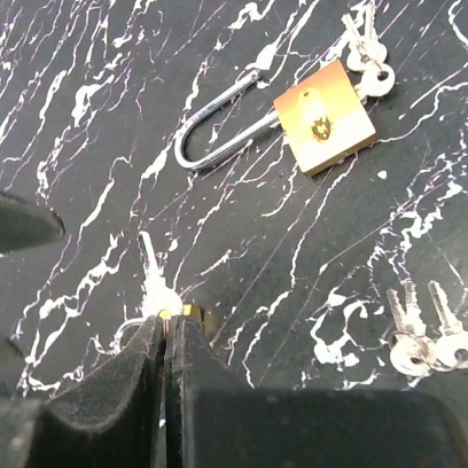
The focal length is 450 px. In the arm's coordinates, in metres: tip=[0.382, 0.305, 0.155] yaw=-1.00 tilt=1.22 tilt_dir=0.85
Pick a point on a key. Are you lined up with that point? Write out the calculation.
Key: pixel (412, 348)
Where the gripper would land, going straight down: (315, 347)
Gap right in the picture ≈ 0.052 m
Gap up in the picture ≈ -0.004 m
Picture right, in the arm's axes = (cos(yaw), sin(yaw)) = (cos(-1.00), sin(-1.00)) = (0.540, -0.841)
Picture up, in the arm's axes = (-sin(yaw), cos(yaw)) = (0.841, 0.540)
Move = gap right × picture right + gap up × picture up = 0.052 × (0.540, -0.841) + (-0.004) × (0.841, 0.540) = (0.025, -0.046) m
Goal = tip + move = (0.382, 0.305) + (0.025, -0.046) = (0.407, 0.259) m
Distance to move = √(0.025² + (-0.046)²) = 0.052 m
Lined up (within 0.02 m)? 0.052 ≥ 0.02, so no
